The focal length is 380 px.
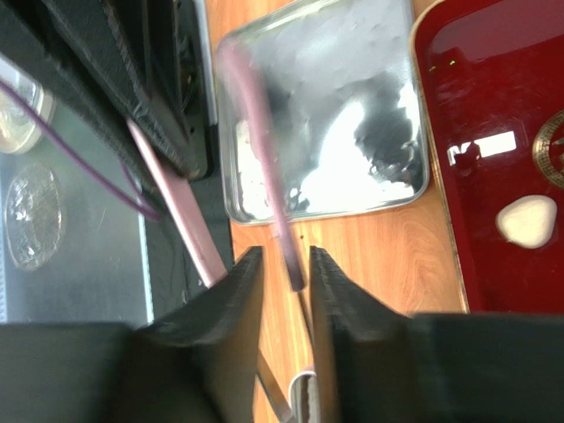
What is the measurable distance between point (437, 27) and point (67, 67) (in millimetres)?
246

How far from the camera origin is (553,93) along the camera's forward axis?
0.763 feet

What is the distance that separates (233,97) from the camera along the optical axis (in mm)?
369

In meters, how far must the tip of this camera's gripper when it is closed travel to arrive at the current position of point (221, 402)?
0.081

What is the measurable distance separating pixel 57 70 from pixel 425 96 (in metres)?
0.228

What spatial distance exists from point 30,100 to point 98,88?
1.675 ft

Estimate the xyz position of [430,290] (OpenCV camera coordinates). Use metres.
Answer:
(0.107, 0.057, 0.270)

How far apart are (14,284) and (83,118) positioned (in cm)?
59.1

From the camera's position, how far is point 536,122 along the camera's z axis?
237 mm

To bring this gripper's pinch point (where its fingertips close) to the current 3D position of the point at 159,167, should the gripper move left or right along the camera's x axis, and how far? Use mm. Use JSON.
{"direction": "left", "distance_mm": 48}

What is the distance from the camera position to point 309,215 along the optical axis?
31.9cm

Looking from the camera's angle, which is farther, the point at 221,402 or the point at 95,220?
the point at 95,220

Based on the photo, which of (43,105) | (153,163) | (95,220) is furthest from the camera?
(43,105)

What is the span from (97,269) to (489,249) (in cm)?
43.6

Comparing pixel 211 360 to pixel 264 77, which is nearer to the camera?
pixel 211 360

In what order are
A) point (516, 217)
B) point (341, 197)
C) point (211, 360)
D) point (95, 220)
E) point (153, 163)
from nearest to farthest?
1. point (211, 360)
2. point (153, 163)
3. point (516, 217)
4. point (341, 197)
5. point (95, 220)

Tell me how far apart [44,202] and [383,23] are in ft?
1.672

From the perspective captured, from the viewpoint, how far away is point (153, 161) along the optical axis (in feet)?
0.471

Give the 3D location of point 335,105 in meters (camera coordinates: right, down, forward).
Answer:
(0.045, -0.087, 0.311)

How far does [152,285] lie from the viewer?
42.0 centimetres

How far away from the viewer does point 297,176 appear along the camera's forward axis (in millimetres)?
329

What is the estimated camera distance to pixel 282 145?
0.337 metres

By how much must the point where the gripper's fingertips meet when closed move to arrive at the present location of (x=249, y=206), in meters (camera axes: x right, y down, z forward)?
(-0.031, -0.021, 0.205)

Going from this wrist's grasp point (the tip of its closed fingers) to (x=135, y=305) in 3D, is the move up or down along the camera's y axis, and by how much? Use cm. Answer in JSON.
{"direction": "down", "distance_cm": 9.0}

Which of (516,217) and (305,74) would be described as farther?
(305,74)

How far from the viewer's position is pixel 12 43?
11.0 cm

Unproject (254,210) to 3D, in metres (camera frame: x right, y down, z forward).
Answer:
(-0.026, -0.001, 0.352)
